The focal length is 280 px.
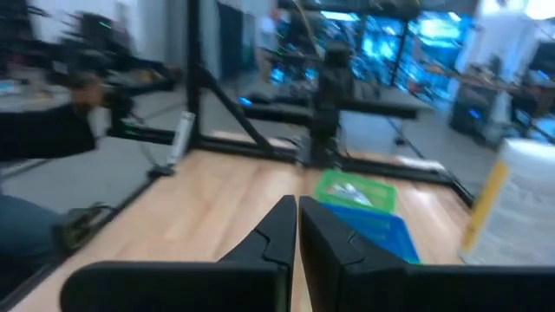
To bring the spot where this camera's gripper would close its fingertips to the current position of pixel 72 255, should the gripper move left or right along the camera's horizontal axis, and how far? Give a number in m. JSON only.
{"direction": "left", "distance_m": 0.306}

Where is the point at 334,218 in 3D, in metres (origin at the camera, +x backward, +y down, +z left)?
(-0.083, 0.018, -0.017)

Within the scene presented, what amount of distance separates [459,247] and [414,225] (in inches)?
3.39

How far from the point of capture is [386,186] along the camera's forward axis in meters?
0.602

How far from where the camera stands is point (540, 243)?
0.402m

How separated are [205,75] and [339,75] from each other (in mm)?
351

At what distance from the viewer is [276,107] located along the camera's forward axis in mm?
1115

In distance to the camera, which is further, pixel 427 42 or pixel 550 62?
pixel 427 42

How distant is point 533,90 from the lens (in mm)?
3787

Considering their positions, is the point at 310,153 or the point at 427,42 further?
the point at 427,42

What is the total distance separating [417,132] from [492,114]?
1.048 meters

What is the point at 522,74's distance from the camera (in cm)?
392.0

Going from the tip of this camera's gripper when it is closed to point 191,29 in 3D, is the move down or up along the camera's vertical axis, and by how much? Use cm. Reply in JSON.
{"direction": "up", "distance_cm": 33.1}

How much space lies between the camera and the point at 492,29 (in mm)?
4183

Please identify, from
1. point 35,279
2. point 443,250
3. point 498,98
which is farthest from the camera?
point 498,98

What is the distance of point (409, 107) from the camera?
3.586 ft

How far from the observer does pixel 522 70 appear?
12.904ft

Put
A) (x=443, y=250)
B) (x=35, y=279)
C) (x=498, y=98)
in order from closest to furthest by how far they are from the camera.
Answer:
1. (x=35, y=279)
2. (x=443, y=250)
3. (x=498, y=98)

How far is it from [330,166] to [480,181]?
3022mm

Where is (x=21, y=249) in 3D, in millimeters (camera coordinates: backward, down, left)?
(-405, 132, 369)

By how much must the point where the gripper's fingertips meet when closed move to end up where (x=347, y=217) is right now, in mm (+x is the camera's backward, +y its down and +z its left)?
(-393, 89, -118)

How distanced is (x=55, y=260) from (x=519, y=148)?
0.689 m

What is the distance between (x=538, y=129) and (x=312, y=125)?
4619 millimetres

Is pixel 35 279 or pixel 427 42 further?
pixel 427 42

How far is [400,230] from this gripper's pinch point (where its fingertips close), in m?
0.428

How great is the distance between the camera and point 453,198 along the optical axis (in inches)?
27.40

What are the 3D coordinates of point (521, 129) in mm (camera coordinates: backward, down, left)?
(-3920, -402, -3465)
